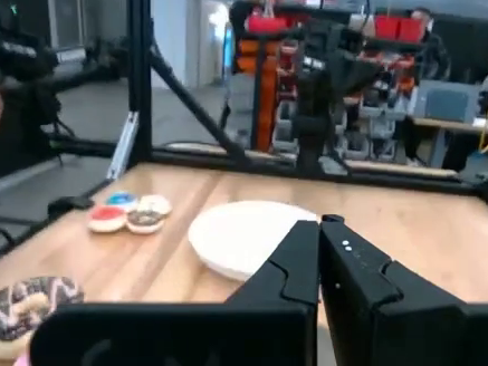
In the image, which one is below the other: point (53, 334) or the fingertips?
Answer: Point (53, 334).
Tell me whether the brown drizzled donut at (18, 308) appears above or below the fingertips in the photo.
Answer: Below.
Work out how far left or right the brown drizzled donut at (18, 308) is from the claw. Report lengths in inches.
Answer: Left by 9.2 in.
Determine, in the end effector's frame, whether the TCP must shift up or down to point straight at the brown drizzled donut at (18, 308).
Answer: Down.
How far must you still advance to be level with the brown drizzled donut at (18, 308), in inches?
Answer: Roughly 5.8 in.
